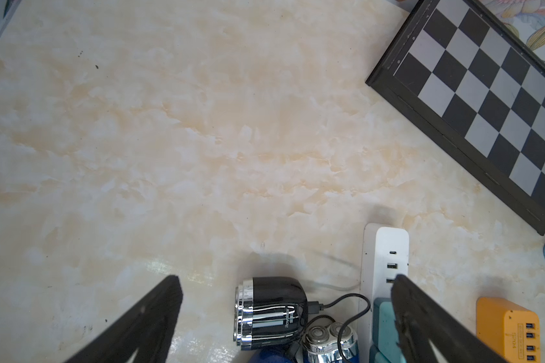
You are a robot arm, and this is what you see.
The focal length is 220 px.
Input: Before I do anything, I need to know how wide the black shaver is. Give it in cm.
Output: The black shaver is approximately 6.7 cm in width.
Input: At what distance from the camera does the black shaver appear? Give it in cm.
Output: The black shaver sits 19.7 cm from the camera.
